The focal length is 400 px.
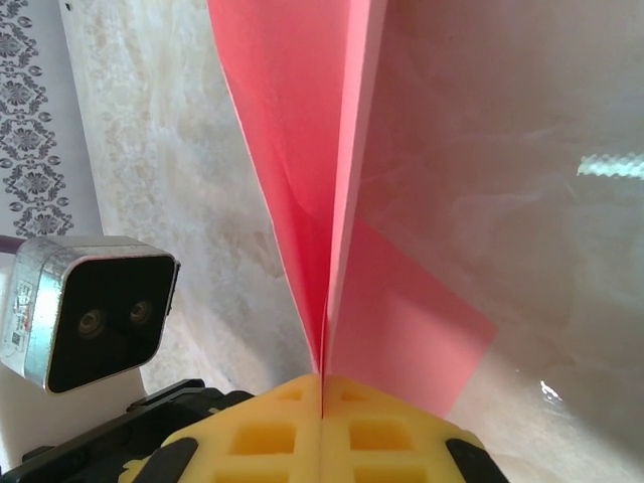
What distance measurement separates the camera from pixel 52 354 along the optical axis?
10.5cm

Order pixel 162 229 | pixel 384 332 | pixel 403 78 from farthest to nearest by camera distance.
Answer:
1. pixel 162 229
2. pixel 384 332
3. pixel 403 78

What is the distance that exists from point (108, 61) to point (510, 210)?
1.259ft

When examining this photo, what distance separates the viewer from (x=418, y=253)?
0.109m

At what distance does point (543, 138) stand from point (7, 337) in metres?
0.147

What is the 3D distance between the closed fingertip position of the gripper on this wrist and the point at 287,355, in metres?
0.092

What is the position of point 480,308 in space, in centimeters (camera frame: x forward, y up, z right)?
(9.6, -1.5, 3.9)

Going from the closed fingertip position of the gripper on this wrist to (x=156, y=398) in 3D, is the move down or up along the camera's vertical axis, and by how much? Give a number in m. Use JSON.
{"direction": "down", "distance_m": 0.026}

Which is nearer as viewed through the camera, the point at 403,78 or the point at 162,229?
the point at 403,78

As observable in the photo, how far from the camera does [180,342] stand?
13.03 inches

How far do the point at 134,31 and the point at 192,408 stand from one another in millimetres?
257

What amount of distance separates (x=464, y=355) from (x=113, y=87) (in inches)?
14.70

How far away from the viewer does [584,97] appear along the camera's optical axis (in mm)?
71

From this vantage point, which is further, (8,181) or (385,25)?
(8,181)

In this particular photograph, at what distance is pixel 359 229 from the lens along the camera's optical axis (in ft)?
0.412

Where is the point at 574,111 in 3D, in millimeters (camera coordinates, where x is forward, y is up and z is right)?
(73, 25, 47)

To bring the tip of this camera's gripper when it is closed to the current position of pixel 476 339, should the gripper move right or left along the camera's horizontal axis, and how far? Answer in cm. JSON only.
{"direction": "right", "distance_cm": 3.8}

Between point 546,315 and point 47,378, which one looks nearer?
point 546,315

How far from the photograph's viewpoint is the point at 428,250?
0.347 feet

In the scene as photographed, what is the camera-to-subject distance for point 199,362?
29.7 cm

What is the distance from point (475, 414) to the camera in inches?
4.07

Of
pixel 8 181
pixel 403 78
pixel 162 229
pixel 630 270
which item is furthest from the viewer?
pixel 8 181

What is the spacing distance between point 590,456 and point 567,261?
0.042 m

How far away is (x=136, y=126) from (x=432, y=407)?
30.4 cm

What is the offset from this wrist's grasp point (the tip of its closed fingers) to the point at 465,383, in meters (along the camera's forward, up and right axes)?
(0.011, -0.001, 0.037)

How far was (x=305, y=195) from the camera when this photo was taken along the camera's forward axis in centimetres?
13.9

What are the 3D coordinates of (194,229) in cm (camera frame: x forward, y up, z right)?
(25.0, 1.0, -8.1)
